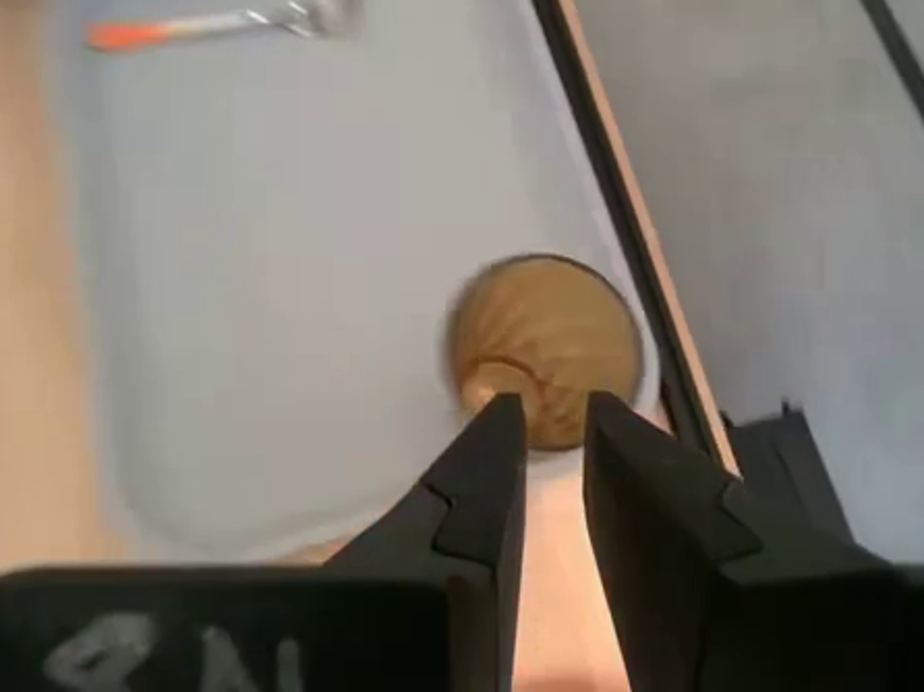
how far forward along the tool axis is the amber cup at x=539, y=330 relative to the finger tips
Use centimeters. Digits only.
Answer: 21.0
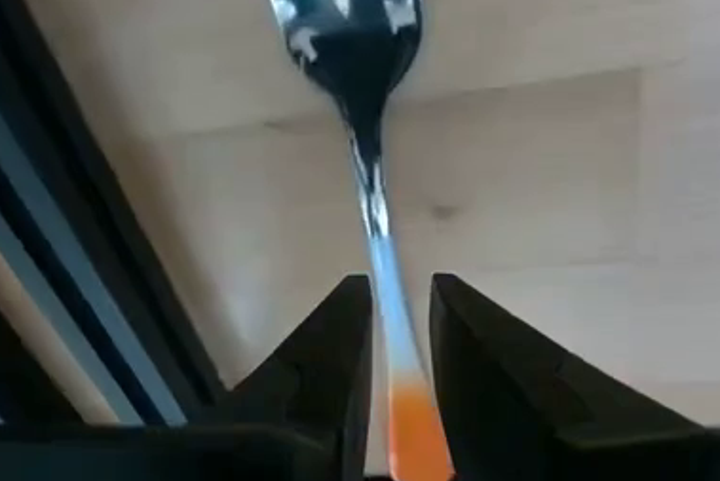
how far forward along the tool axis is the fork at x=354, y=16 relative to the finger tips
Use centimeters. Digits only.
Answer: 1.6
